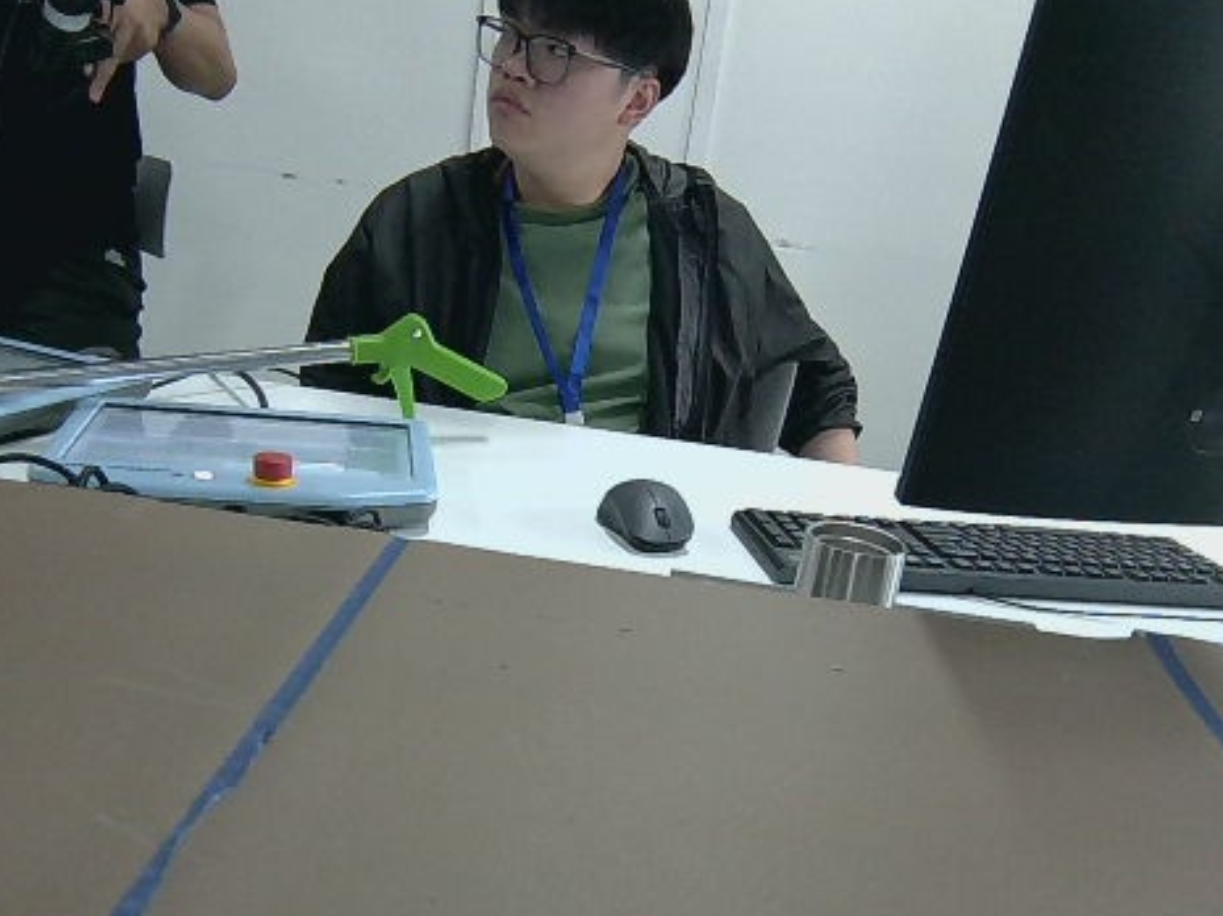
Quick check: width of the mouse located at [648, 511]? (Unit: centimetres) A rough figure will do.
~8 cm

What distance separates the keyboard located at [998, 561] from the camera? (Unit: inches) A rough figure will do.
~40 in

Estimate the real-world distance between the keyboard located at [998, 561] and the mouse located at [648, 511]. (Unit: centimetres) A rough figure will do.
~30 cm

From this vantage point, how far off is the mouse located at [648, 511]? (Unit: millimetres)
~998 mm

